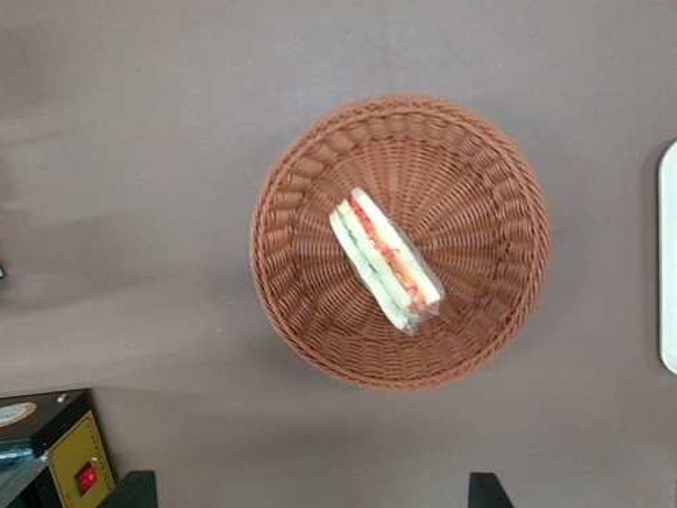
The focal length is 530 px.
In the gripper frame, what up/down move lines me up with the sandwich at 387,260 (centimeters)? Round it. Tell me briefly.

It's 4 centimeters up.

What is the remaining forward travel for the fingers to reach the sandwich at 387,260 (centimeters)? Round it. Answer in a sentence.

In the gripper's forward direction, the gap from the tips to the sandwich at 387,260 measures 33 centimeters.

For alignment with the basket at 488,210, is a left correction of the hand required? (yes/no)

No

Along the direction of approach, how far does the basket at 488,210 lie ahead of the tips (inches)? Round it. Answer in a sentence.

In the pointing direction, the distance still to close between the jaws and the basket at 488,210 is 16 inches.

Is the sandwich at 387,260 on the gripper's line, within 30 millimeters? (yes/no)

No

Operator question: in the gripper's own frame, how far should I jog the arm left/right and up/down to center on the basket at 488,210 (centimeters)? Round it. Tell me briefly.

You'd move 15 centimeters right and 9 centimeters up.

